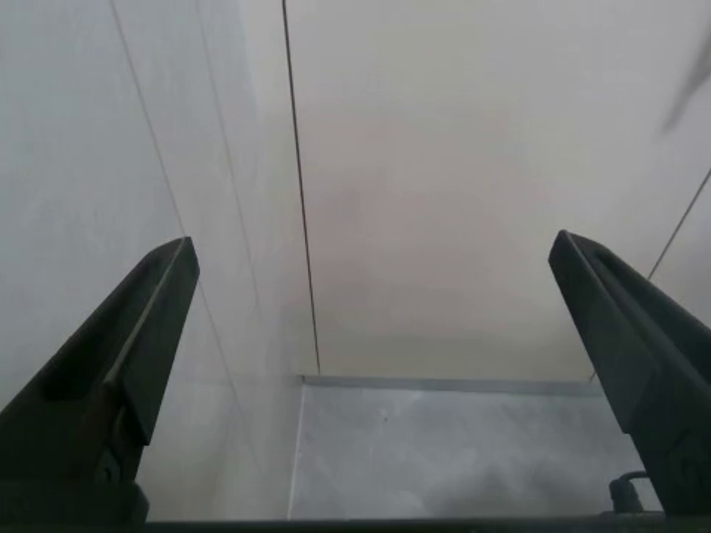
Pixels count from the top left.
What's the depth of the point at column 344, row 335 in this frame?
The camera is 65.6 centimeters from the point at column 344, row 335.
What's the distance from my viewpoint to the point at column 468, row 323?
63.5 centimeters or so.
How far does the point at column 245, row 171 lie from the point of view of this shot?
About 37.7 centimeters from the camera.
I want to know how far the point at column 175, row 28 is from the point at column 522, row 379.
~66.5 centimeters
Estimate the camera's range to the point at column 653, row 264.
About 56.6 centimeters from the camera.
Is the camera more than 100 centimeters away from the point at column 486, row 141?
Nope
